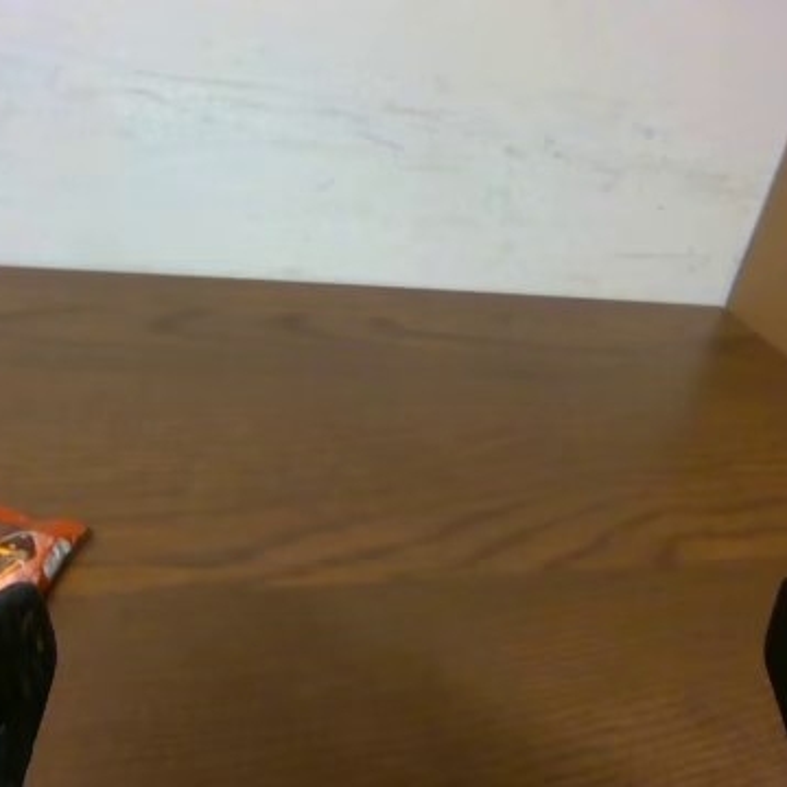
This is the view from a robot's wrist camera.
[INFO] approach-axis distance from the gripper tips to the packet: 17 cm
